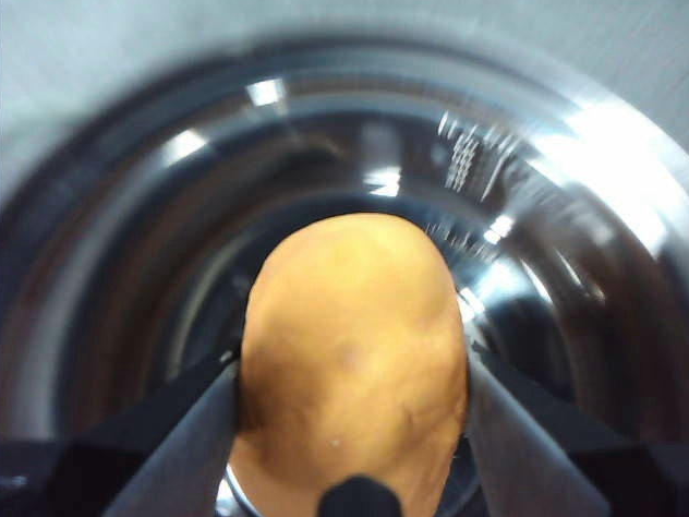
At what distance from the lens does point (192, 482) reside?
0.098m

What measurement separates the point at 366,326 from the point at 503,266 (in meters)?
0.128

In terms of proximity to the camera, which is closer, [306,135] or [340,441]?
[340,441]

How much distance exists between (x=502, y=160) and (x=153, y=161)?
127 mm

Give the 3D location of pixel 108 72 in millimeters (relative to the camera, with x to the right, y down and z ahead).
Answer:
(-158, -125, 334)

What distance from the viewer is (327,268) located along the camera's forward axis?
0.337 ft

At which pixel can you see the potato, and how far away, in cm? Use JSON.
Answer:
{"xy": [354, 345], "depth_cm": 9.7}

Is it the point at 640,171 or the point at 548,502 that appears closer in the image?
the point at 548,502

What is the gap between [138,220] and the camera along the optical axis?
0.189m

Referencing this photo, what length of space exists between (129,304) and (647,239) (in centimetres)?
18.8

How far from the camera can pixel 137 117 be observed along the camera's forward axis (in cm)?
17.5

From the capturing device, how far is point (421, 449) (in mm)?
101

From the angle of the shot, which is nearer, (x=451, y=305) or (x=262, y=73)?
(x=451, y=305)

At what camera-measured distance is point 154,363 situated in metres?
0.214

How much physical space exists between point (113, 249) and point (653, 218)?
0.187 metres

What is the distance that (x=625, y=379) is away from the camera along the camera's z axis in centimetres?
17.3

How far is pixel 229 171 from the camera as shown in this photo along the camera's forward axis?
7.69 inches

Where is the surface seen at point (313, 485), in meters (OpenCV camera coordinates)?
(-0.006, 0.044, 0.096)
